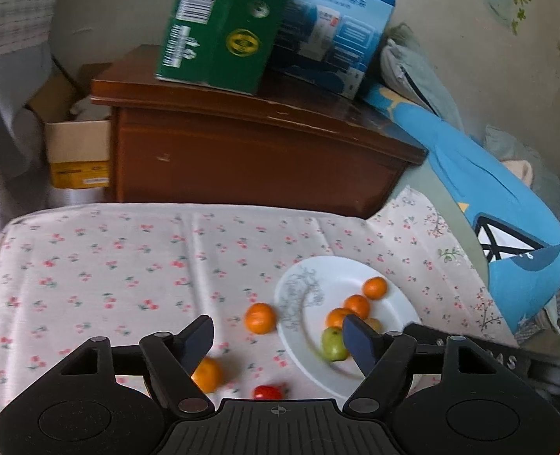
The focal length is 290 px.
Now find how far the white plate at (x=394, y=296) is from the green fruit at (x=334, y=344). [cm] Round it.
approximately 15 centimeters
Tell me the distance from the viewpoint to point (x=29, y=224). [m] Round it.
approximately 0.26 meters
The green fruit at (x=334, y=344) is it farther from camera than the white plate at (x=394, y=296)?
no
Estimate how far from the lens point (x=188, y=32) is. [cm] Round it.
approximately 24 centimeters
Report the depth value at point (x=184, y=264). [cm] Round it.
approximately 31 centimeters
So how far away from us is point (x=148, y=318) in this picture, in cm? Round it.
approximately 25 centimeters
